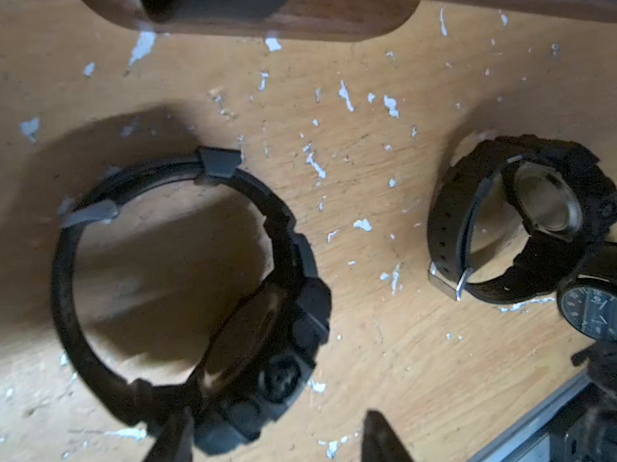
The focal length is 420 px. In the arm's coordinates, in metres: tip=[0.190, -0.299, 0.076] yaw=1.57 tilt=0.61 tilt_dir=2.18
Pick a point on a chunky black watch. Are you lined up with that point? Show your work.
Chunky black watch: at (192, 307)
Where the gripper would land if lowered vertically: (176, 320)
Gap right in the picture ≈ 0.006 m
Gap up in the picture ≈ 0.003 m
Picture right, in the arm's axes = (cos(yaw), sin(yaw)) = (cos(1.57), sin(1.57)) = (0.001, 1.000)
Picture up, in the arm's axes = (-sin(yaw), cos(yaw)) = (-1.000, 0.001)
Move = gap right · picture right + gap up · picture up = 0.006 · (0.001, 1.000) + 0.003 · (-1.000, 0.001) = (-0.003, 0.006) m
Goal = tip + move = (0.190, -0.299) + (-0.003, 0.006) = (0.187, -0.293) m
Length of the move = √((-0.003)² + 0.006²) = 0.007 m
Lined up (within 0.02 m)? 0.007 < 0.02, so yes
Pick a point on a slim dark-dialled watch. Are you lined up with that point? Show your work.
Slim dark-dialled watch: at (601, 309)
Where the gripper would land if lowered vertically: (176, 320)
Gap right in the picture ≈ 0.246 m
Gap up in the picture ≈ -0.038 m, ignoring height (the point only appears above the landing spot because of the viewpoint)
Picture right, in the arm's axes = (cos(yaw), sin(yaw)) = (cos(1.57), sin(1.57)) = (0.001, 1.000)
Picture up, in the arm's axes = (-sin(yaw), cos(yaw)) = (-1.000, 0.001)
Move = gap right · picture right + gap up · picture up = 0.246 · (0.001, 1.000) + (-0.038) · (-1.000, 0.001) = (0.038, 0.246) m
Goal = tip + move = (0.190, -0.299) + (0.038, 0.246) = (0.228, -0.053) m
Length of the move = √(0.038² + 0.246²) = 0.249 m
Lined up (within 0.02 m)? 0.249 ≥ 0.02, so no
